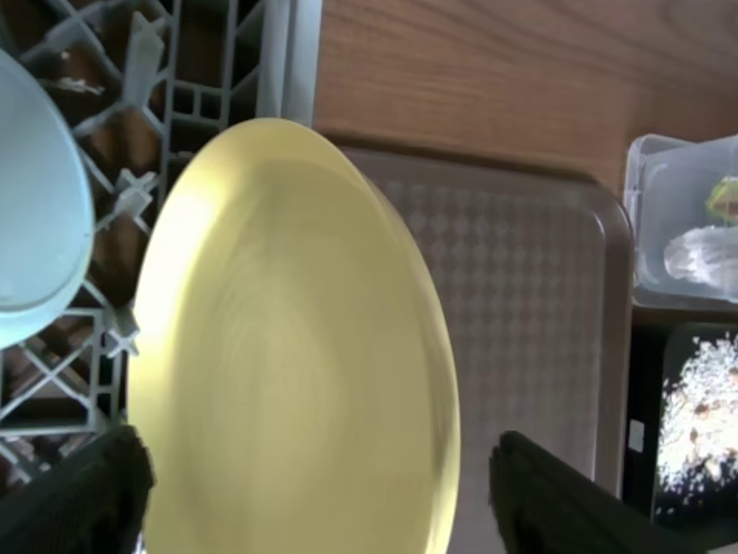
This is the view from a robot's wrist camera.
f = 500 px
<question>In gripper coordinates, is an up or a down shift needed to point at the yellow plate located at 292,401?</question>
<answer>In the gripper's own frame, the vertical direction toward the yellow plate located at 292,401 is down.</answer>
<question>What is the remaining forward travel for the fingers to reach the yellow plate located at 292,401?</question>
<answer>The axial distance from the jaws to the yellow plate located at 292,401 is 2.5 inches.</answer>
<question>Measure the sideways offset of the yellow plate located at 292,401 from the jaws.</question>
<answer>In the left-right direction, the yellow plate located at 292,401 is displaced from the claw by 0.3 inches left.</answer>
